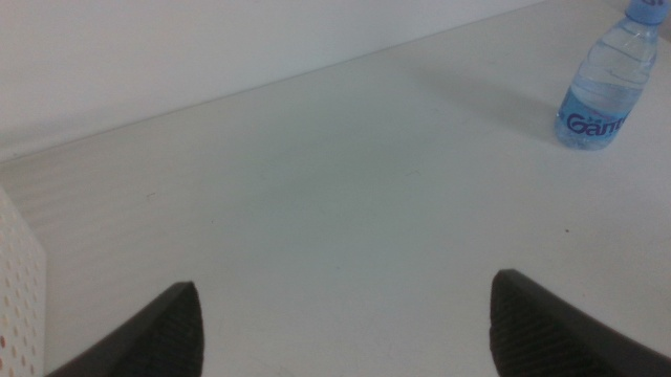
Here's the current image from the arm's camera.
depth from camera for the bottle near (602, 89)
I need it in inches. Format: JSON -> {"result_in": 18.3}
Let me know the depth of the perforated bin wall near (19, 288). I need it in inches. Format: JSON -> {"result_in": 14.4}
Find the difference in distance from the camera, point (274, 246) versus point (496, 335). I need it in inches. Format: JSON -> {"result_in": 13.1}
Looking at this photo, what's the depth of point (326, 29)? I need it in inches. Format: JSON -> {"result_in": 23.7}
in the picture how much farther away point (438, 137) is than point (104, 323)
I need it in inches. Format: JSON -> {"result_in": 5.7}
